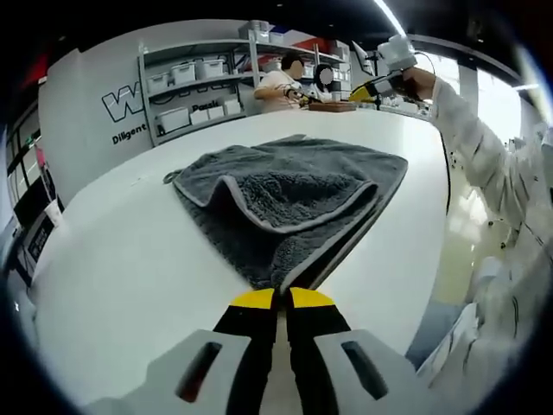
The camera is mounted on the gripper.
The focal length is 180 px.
Prompt: Please determine how far apart the point at (261, 288) and the point at (238, 283) are.
1) 4.3 cm 2) 2.3 cm
Response: 2

Prompt: Work out how far the point at (338, 295) is from the point at (276, 268).
1) 5.1 cm 2) 3.4 cm 3) 7.8 cm 4) 2.2 cm
Response: 1

Prompt: What's the distance from my viewpoint to the point at (338, 295)?
1) 12.0 cm 2) 6.2 cm
Response: 1

Prompt: How far does the point at (238, 283) lie from the point of view of this shot?
1) 4.4 cm 2) 7.7 cm 3) 13.5 cm 4) 23.8 cm
Response: 3

Prompt: Between the point at (429, 254) and the point at (135, 246), what's the distance?
1) 33.8 cm 2) 48.9 cm
Response: 1

Prompt: Who's closer to the camera, the point at (261, 288) or the point at (136, 191)?
1) the point at (136, 191) 2) the point at (261, 288)
Response: 2

